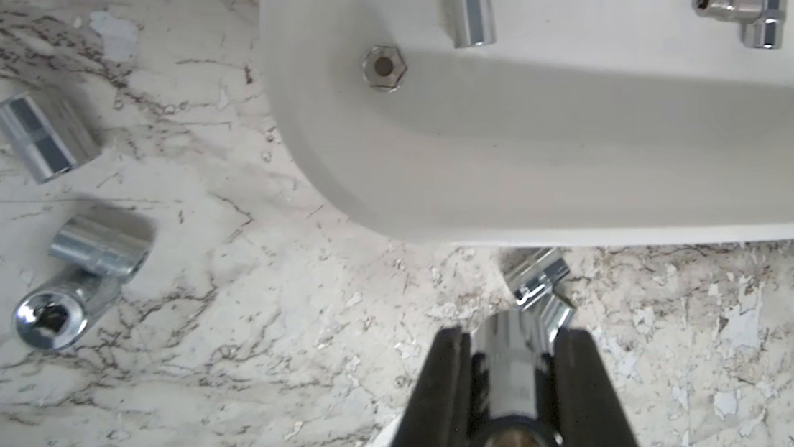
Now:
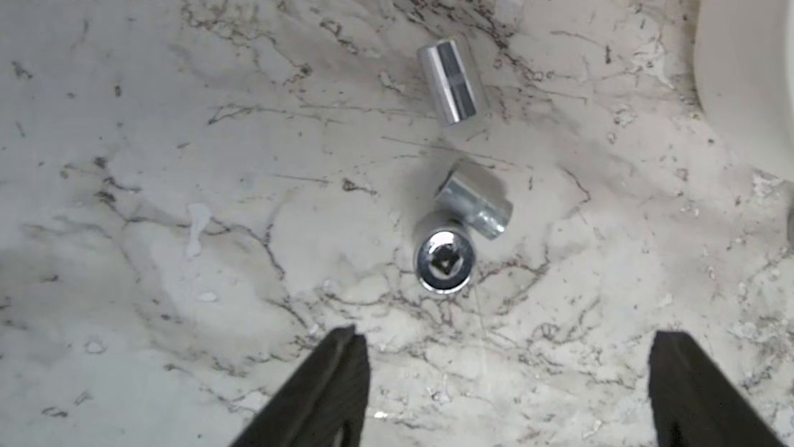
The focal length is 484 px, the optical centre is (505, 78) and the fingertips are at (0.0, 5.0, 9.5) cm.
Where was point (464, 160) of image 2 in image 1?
[97, 208]
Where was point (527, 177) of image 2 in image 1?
[175, 211]
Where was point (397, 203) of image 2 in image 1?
[28, 262]
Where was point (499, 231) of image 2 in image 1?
[128, 274]
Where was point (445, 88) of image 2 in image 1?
[28, 145]
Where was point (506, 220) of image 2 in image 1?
[139, 261]
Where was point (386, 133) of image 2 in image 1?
out of view
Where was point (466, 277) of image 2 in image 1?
[88, 329]
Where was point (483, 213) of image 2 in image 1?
[102, 261]
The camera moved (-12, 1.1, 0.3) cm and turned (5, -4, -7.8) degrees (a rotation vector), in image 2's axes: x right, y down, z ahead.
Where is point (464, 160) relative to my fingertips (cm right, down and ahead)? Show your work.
Same point in image 1: (97, 208)
Lens distortion: small
Corrected for the turn = (97, 208) rotated by (-5, 4, 7.8) degrees = (128, 193)
Parallax in x = 128 - 464 = -336 px
Pixels from centre = 128 - 505 = -377 px
Depth = (focal length * move right - pixels from centre * move ahead) / parallax = (484 * (-12) - (-377) * 0.3) / (-336) = (-5808 - (-113.1)) / (-336) = -5694.9 / (-336) = 16.9 cm
Right of the camera: about -1.5 cm
Down from the camera: about 2.7 cm
From the fingertips = (right, down, depth) - fingertips = (-1.5, 2.7, 16.9) - (0.0, 5.0, 9.5) = (-1.5, -2.3, 7.4) cm
Between the fingers? no
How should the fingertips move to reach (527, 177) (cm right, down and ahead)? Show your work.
Same point in image 1: (175, 211)
Lens distortion: small
Corrected for the turn = (175, 211) rotated by (-5, 4, 7.8) degrees = (198, 207)
Parallax in x = 198 - 527 = -329 px
Pixels from centre = 198 - 505 = -307 px
Depth = (focal length * move right - pixels from centre * move ahead) / parallax = (484 * (-12) - (-307) * 0.3) / (-329) = (-5808 - (-92.1)) / (-329) = -5715.9 / (-329) = 17.4 cm
Right of the camera: about 0.8 cm
Down from the camera: about 3.3 cm
From the fingertips = (right, down, depth) - fingertips = (0.8, 3.3, 17.4) - (0.0, 5.0, 9.5) = (0.8, -1.7, 7.9) cm
Between the fingers? no
